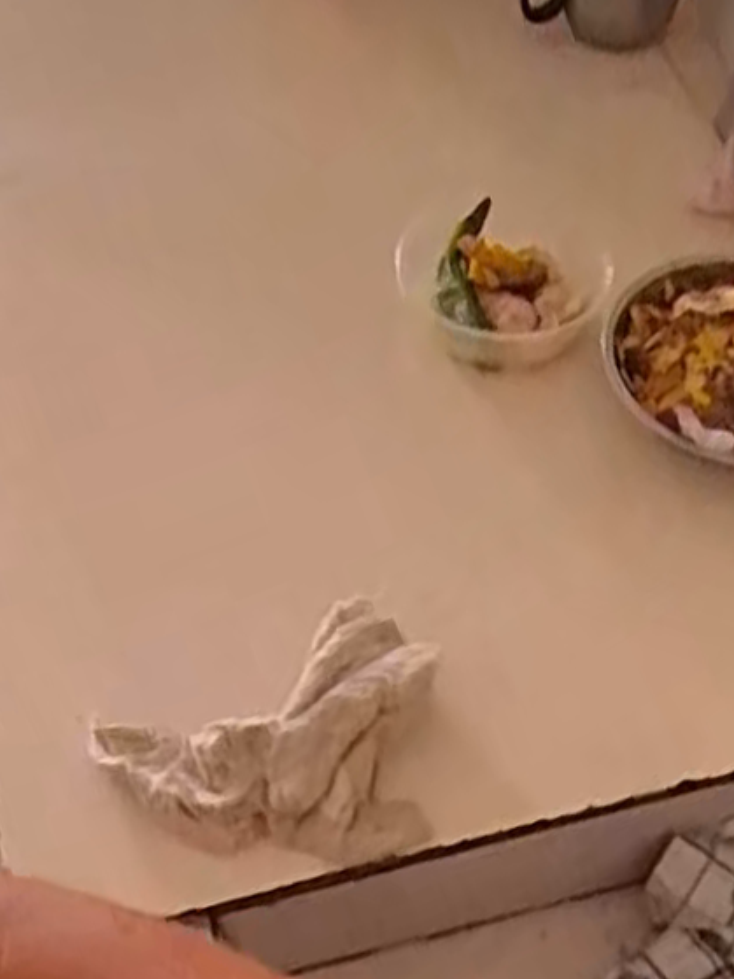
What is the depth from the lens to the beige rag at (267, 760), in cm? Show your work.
Edge pixels: (91, 728), (407, 728)
Real size parallel to the image plane ≈ 17.0 cm
Size in pixels = 407 − 91 = 316 px
Focal length ≈ 1220 px
Distance = focal length × real size / size in pixels = 1220 × 17.0 / 316 = 65.6 cm
